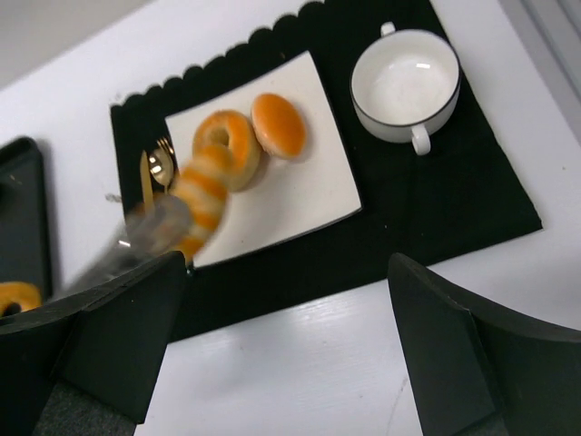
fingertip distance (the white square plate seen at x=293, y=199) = 0.260 m
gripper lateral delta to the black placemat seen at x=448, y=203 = right 0.155 m
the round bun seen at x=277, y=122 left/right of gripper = left
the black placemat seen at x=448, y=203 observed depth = 0.356 m
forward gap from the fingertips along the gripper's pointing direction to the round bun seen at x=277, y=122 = 0.246 m
